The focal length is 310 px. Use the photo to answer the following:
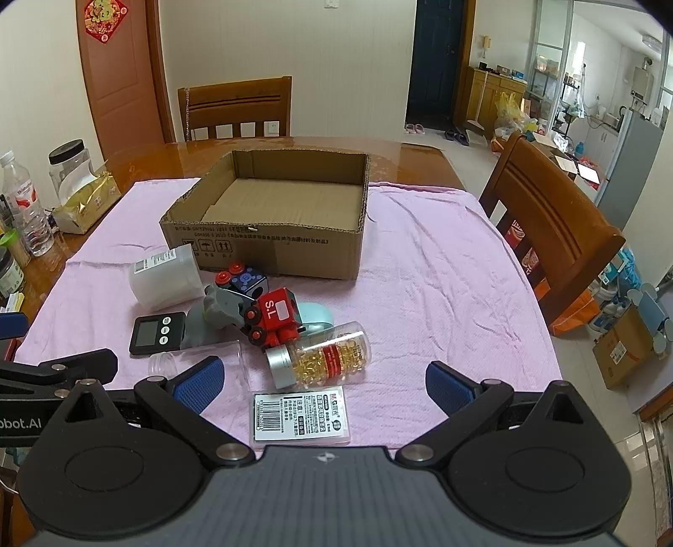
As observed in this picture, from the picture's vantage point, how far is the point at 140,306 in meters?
0.351

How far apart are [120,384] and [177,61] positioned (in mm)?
2378

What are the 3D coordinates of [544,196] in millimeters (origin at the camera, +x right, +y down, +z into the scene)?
(414, -176, 473)

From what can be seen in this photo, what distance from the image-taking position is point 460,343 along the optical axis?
0.322 meters

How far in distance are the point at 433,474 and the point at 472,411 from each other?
0.091 ft

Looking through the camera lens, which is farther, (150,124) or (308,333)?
(150,124)

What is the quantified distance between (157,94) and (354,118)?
1.494 metres

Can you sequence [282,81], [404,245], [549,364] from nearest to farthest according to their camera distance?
1. [549,364]
2. [404,245]
3. [282,81]

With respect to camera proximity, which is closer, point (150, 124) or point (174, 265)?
point (174, 265)

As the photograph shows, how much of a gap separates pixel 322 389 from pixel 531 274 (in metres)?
0.455

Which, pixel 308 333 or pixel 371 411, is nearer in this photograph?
pixel 371 411

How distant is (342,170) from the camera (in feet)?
1.724

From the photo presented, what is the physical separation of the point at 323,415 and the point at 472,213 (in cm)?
43.0

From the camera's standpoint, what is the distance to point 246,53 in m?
1.639

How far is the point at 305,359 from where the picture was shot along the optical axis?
0.270 metres

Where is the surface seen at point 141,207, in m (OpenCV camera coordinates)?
(-0.357, -0.157, 0.511)

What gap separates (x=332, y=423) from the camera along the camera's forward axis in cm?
25.7

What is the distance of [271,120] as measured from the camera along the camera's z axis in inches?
36.20

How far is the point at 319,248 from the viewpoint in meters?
0.350

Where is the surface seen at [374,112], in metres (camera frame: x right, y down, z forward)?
(0.340, -1.261, 1.961)

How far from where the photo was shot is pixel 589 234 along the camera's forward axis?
339mm

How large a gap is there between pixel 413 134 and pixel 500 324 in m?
3.279

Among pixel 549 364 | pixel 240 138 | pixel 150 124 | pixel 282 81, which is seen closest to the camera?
pixel 549 364
